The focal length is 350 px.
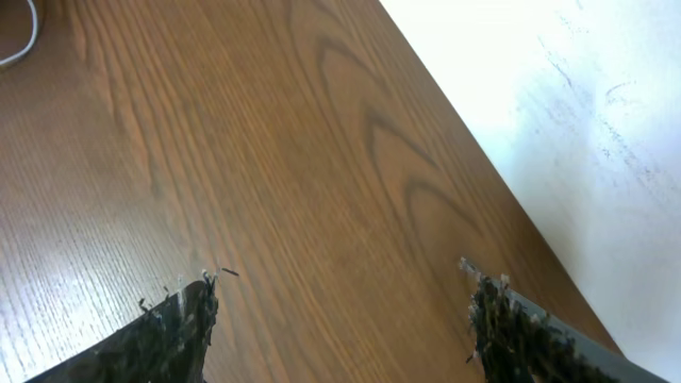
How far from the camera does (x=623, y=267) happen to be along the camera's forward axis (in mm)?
333

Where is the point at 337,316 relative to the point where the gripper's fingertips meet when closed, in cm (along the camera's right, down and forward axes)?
(0.1, 9.4, 25.5)

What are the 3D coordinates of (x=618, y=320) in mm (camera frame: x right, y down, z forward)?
(303, 142, 369)

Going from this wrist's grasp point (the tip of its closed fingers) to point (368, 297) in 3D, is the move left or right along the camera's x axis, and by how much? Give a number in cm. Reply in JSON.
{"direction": "right", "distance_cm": 3.3}

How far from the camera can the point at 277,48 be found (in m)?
0.414

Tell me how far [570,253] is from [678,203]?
0.436 ft

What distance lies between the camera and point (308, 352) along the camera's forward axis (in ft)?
1.104

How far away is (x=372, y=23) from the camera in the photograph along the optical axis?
0.444 meters

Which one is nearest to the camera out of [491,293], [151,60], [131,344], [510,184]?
[131,344]

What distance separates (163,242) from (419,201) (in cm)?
27.4

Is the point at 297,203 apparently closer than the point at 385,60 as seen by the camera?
Yes

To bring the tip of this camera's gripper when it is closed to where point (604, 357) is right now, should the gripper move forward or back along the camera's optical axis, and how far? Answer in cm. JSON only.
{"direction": "back", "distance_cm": 3.8}

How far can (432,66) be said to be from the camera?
43.0cm

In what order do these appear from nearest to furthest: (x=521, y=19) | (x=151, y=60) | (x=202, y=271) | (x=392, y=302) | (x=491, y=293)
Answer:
1. (x=491, y=293)
2. (x=521, y=19)
3. (x=202, y=271)
4. (x=392, y=302)
5. (x=151, y=60)

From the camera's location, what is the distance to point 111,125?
36.0cm

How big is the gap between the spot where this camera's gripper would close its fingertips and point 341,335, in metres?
0.274

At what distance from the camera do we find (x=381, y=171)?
39.6 cm

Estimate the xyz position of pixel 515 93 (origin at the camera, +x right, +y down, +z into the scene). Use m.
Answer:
(0.178, -0.096, 0.343)

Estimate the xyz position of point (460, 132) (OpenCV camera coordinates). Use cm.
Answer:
(15.2, -7.0, 42.5)

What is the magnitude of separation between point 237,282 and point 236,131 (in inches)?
6.35

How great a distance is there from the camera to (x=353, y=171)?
0.391 metres

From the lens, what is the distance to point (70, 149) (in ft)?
1.140

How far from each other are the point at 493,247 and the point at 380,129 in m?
0.188

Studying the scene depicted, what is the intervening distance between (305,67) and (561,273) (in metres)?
0.387

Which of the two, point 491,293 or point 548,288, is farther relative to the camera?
point 548,288

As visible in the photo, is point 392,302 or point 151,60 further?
point 151,60

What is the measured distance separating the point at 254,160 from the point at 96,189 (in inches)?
6.23
